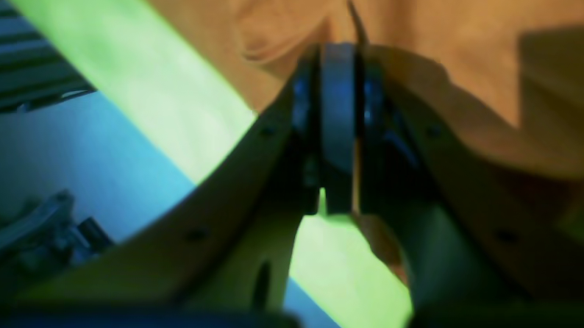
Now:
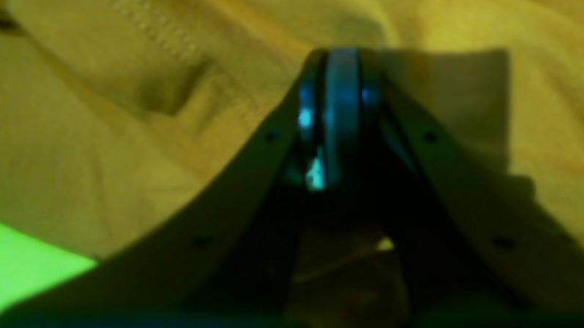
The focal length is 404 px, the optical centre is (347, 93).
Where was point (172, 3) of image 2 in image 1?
out of view
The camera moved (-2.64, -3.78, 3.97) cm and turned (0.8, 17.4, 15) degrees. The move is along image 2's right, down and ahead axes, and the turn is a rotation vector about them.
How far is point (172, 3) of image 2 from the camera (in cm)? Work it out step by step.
Same point in image 1: out of view, so can't triangulate
Depth ≈ 10.4 cm
